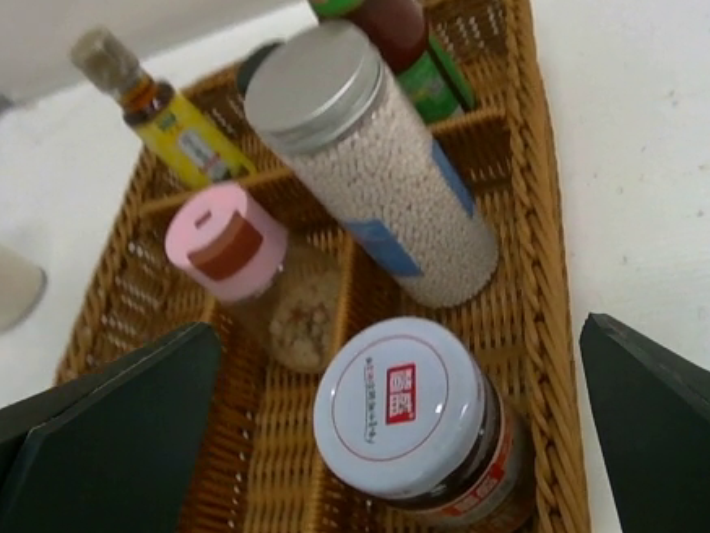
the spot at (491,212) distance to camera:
36.7 cm
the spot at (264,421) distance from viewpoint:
36.7 cm
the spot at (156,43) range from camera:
75.1 cm
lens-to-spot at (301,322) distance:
33.1 cm
